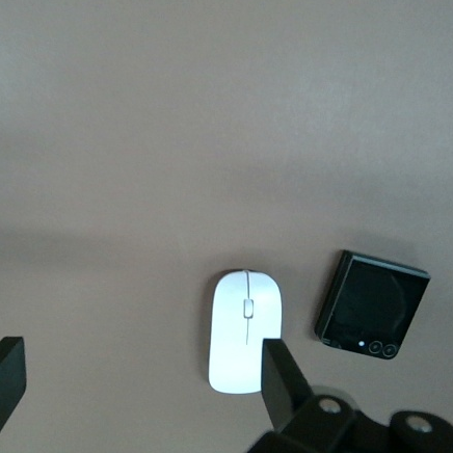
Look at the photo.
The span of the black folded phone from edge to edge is 79 millimeters.
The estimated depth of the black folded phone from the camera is 342 millimeters.
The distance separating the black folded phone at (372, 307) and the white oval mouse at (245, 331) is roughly 114 millimeters.
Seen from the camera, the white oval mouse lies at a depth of 325 millimeters.
